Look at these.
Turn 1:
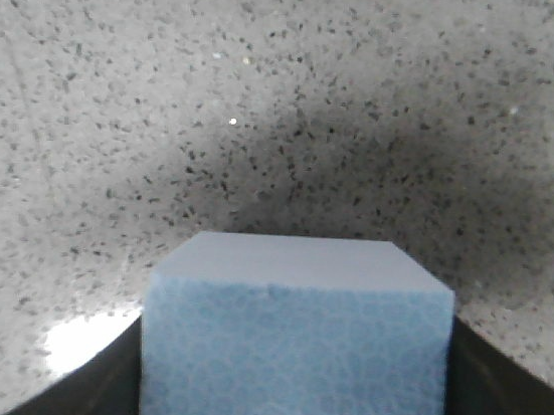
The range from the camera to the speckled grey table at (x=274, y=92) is 0.155 m.
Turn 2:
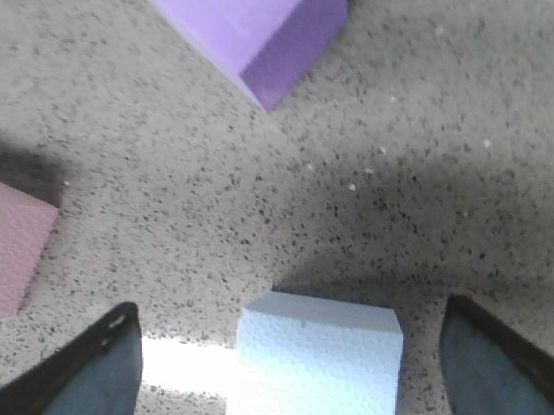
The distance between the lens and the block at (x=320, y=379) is 0.174 m.
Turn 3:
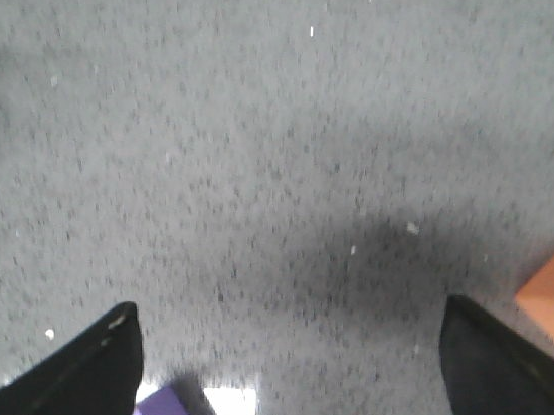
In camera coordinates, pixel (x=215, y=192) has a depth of 0.293 m.
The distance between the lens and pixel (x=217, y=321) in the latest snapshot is 0.280 m.
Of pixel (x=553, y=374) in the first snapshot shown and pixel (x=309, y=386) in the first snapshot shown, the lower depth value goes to pixel (x=309, y=386) in the first snapshot shown.
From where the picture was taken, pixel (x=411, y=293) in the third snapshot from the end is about 0.092 m away.
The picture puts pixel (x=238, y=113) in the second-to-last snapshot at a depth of 0.246 m.
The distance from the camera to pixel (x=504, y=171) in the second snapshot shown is 0.225 m.
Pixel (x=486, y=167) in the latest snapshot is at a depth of 0.296 m.
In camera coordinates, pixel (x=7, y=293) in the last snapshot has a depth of 0.283 m.
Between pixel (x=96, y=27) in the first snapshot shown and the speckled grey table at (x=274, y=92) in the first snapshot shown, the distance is 0.057 m.
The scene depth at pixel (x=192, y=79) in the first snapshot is 0.155 m.
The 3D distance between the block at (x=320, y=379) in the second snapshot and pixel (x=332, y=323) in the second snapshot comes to 0.019 m.
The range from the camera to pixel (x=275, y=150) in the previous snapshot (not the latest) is 0.242 m.
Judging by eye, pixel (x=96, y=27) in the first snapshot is 0.153 m from the camera.
